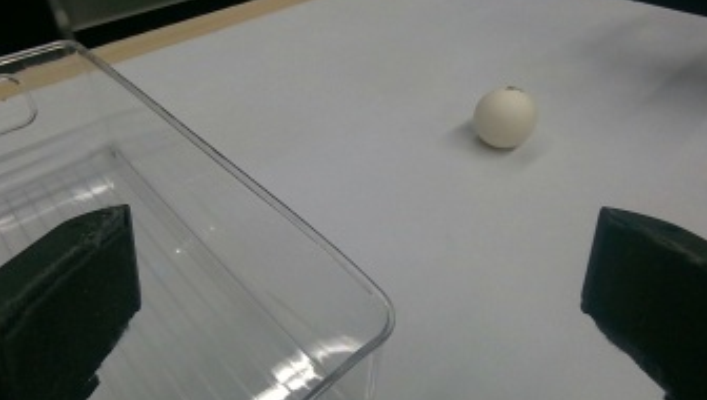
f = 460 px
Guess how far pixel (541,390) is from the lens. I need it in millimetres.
203 millimetres

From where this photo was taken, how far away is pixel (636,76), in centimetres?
41.0 centimetres

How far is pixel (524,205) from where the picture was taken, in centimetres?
28.6 centimetres

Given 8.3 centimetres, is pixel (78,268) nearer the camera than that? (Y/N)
Y

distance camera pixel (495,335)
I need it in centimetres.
22.1 centimetres

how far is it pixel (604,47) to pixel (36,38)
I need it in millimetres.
1600 millimetres

